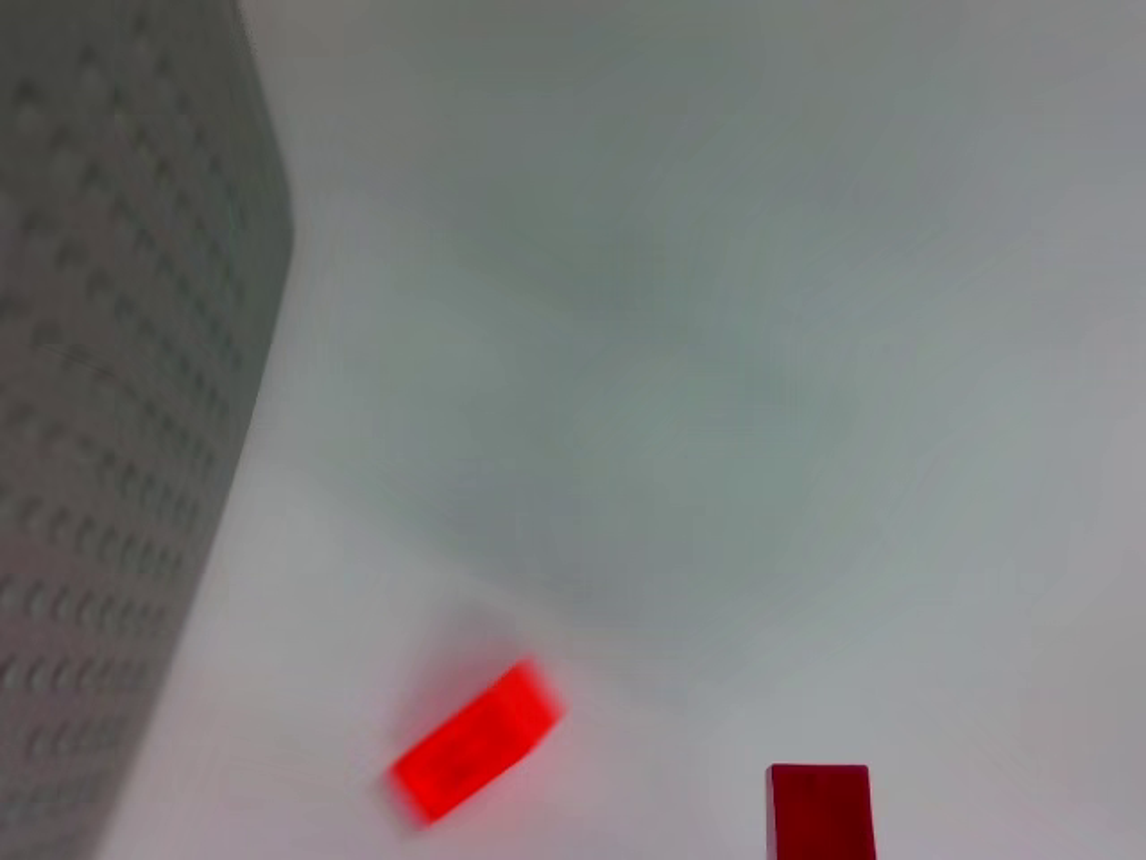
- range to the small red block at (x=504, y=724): 23.7 cm
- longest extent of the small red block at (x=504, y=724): 3.8 cm
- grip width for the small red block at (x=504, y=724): 1.5 cm
